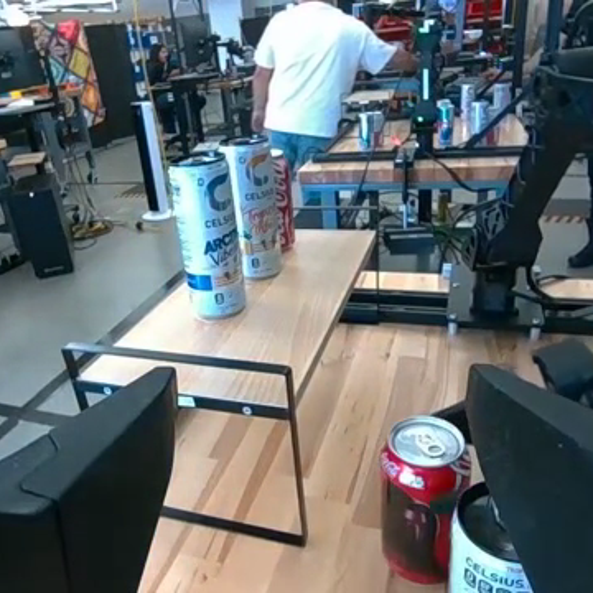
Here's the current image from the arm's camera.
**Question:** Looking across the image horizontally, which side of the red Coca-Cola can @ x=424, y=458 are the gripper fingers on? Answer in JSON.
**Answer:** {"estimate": "left"}

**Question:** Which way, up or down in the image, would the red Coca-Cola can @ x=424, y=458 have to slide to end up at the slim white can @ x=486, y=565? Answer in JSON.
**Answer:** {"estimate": "down"}

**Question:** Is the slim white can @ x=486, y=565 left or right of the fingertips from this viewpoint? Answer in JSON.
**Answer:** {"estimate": "right"}

